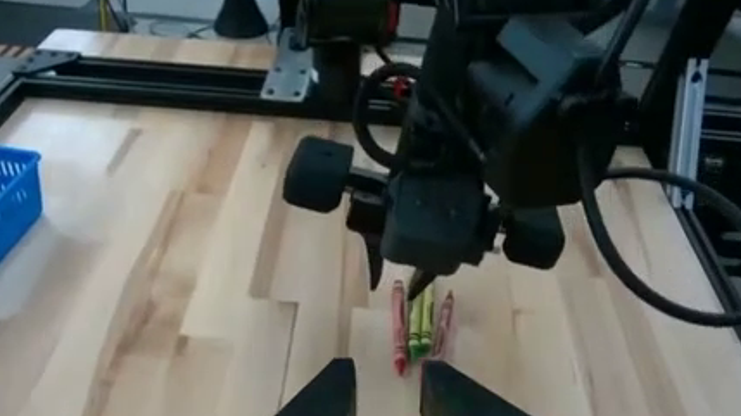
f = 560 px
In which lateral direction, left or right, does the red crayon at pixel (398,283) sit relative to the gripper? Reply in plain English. Hmm, right.
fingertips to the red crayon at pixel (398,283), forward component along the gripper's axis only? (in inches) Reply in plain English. Something like 13.7 inches.
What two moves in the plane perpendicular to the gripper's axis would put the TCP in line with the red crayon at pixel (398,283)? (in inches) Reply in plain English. It's 1.5 inches right and 4.1 inches down in the gripper's frame.
